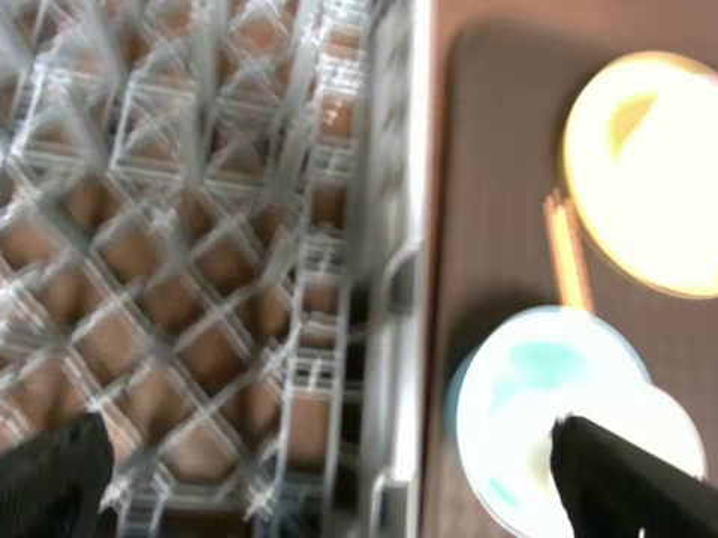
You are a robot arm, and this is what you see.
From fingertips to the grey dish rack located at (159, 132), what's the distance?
Measured at the fingertips, my distance to the grey dish rack located at (159, 132) is 24.7 centimetres.
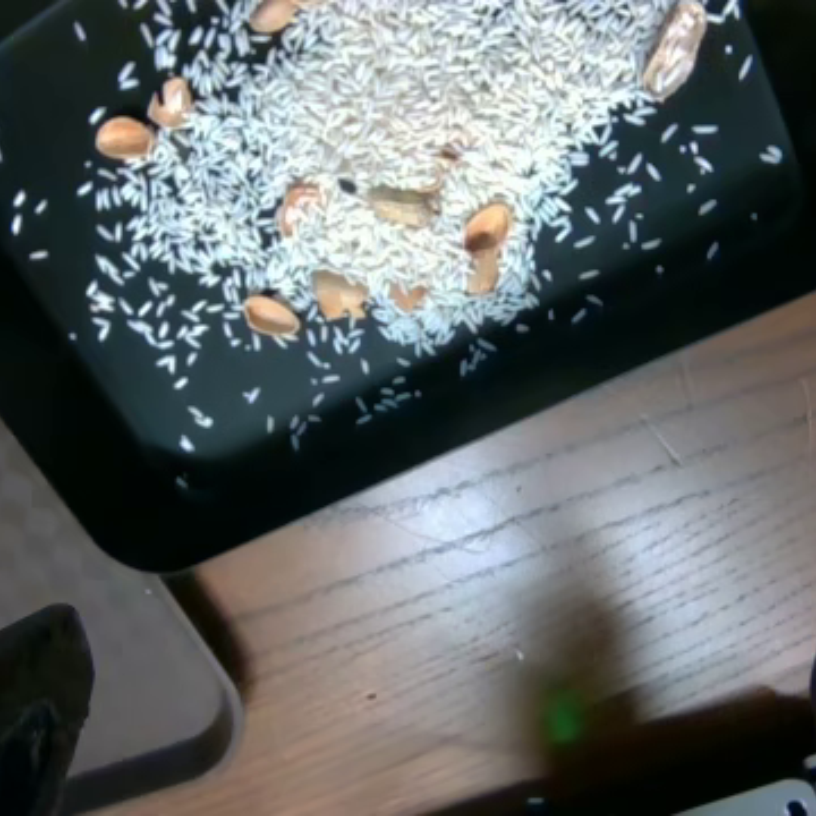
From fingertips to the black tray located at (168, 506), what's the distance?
Measured at the fingertips, my distance to the black tray located at (168, 506) is 21.4 centimetres.
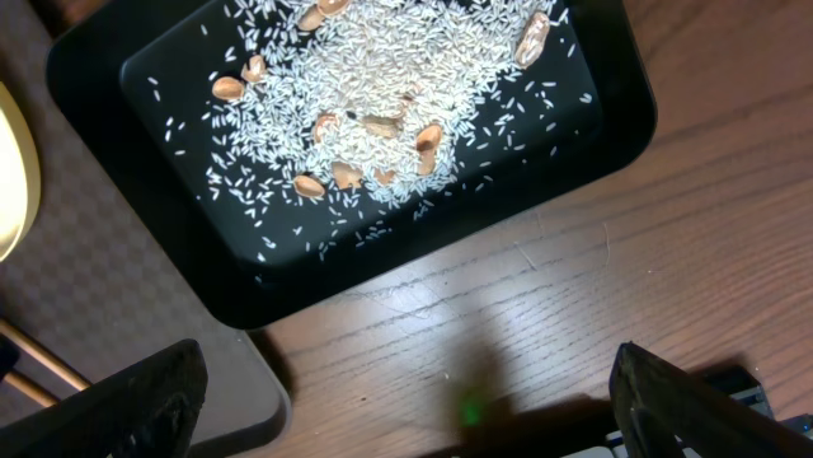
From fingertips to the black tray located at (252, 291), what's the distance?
Measured at the fingertips, my distance to the black tray located at (252, 291) is 21.5 centimetres.
